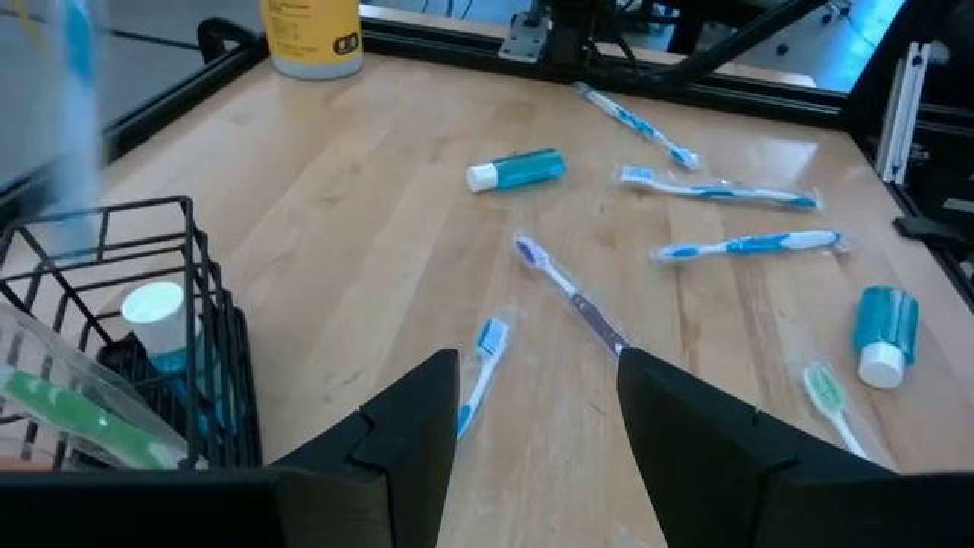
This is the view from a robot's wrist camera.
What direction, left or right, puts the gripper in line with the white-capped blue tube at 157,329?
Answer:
left
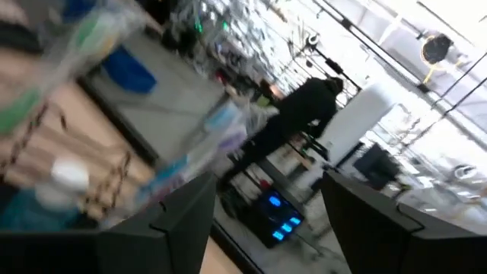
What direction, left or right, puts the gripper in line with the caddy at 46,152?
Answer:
left
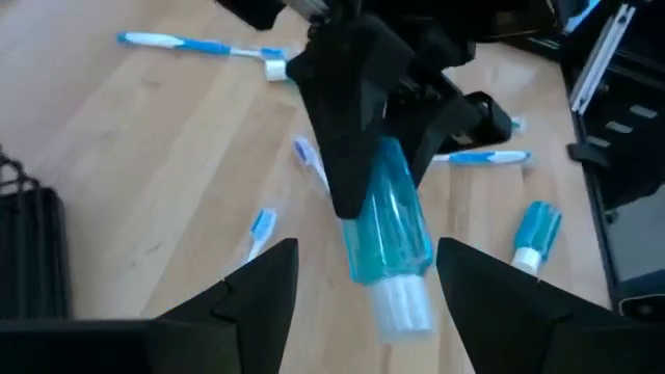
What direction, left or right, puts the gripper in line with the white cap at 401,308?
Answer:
right
